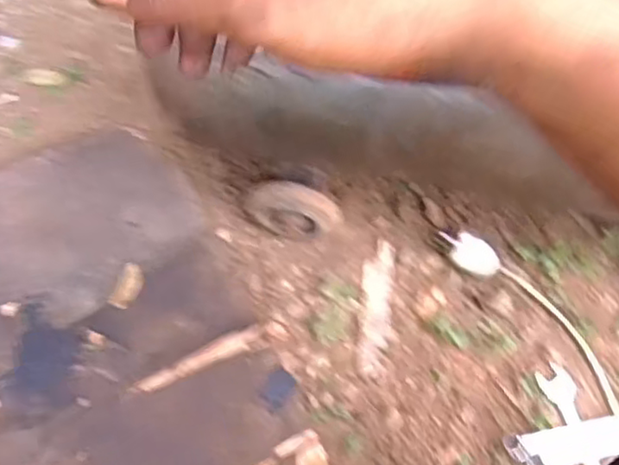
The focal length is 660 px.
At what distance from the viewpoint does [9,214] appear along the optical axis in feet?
2.24

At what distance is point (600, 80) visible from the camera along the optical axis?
0.18m

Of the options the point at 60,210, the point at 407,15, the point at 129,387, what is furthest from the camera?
the point at 60,210

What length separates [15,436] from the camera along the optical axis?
0.62 meters

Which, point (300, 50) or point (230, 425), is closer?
point (300, 50)

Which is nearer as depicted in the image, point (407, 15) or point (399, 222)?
point (407, 15)

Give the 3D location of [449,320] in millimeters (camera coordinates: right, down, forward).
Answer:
(142, 90, 670)

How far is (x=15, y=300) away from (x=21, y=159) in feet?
0.51

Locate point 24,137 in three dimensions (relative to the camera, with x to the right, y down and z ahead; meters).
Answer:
(-0.310, -0.102, 0.713)

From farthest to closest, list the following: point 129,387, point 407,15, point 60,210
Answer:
point 60,210 → point 129,387 → point 407,15

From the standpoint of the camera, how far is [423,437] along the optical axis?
64.1 cm

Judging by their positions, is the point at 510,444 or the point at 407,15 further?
the point at 510,444

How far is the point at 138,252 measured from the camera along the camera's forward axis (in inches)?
26.78

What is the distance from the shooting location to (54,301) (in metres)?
0.66

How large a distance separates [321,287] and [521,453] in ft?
0.82

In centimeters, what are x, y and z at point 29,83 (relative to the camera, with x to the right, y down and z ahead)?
(-31.2, -16.5, 73.3)

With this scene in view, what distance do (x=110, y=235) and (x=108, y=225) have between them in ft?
0.04

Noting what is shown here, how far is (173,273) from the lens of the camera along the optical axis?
677mm

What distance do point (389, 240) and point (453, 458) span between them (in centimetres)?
22.5

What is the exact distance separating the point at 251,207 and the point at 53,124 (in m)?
0.25

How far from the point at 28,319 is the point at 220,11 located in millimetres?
550

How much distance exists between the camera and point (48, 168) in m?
0.70

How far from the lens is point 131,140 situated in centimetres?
72.2
